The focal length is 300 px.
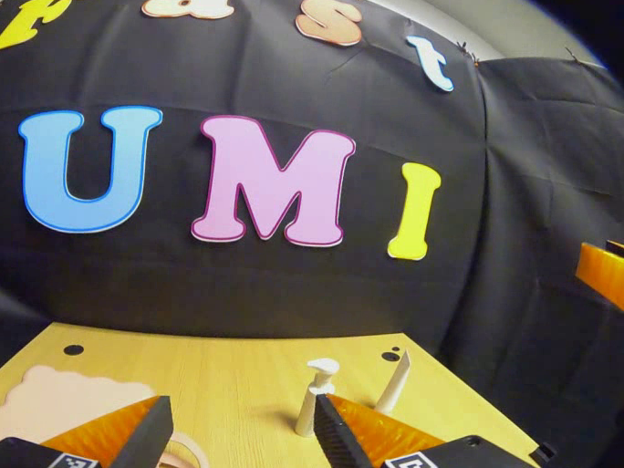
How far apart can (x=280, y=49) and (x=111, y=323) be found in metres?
0.88

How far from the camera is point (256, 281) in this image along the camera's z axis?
0.66m

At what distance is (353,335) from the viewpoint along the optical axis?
2.607ft

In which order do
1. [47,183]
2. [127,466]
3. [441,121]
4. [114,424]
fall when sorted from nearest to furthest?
[127,466] → [114,424] → [47,183] → [441,121]

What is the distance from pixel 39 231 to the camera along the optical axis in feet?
1.48

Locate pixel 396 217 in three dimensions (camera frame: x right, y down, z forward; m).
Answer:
(0.217, -0.051, 0.735)

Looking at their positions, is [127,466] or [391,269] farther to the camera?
[391,269]

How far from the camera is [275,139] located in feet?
1.99

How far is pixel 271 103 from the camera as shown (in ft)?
1.94

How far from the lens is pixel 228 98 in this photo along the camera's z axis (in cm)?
55.8

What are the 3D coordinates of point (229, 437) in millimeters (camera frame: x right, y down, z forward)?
(-121, 389, 373)

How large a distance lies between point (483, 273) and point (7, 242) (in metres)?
1.37

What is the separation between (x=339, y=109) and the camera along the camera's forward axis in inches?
25.41

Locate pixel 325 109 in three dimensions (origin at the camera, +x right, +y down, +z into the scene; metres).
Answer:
(0.044, -0.327, 0.633)

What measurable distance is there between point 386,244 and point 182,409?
2.059ft

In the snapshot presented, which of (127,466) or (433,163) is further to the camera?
(433,163)

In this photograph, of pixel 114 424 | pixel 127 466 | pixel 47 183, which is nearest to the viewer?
pixel 127 466

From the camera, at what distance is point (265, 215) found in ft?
2.05

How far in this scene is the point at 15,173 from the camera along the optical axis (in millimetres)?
397

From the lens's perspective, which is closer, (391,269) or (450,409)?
(450,409)

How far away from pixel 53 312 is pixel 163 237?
0.41 metres

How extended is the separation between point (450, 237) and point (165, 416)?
863 mm

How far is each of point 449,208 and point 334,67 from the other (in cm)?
52.5
